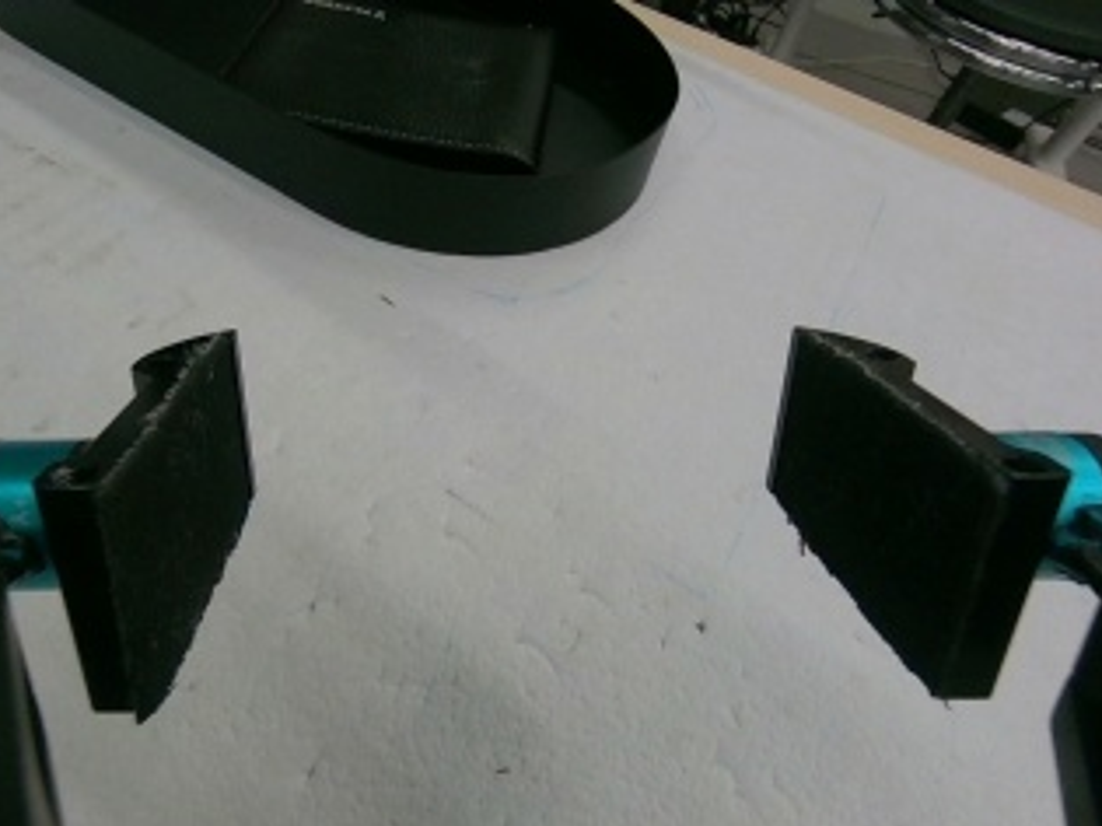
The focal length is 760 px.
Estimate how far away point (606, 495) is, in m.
0.19
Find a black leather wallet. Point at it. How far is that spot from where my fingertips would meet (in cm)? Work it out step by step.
Where the fingertips would meet: pixel (510, 463), depth ≈ 11.2 cm
Black leather wallet: pixel (418, 78), depth ≈ 26.7 cm
Forward = object depth - fingertip depth = 26.7 - 11.2 = 15.5 cm
Right of the fingertips ≈ -2.0 cm
Down from the fingertips ≈ -12.6 cm
Distance = √(forward² + right² + down²) = √(15.5² + (-2.0)² + (-12.6)²) = 20.1 cm
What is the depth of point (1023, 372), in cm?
24.0
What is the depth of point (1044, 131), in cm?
159.0
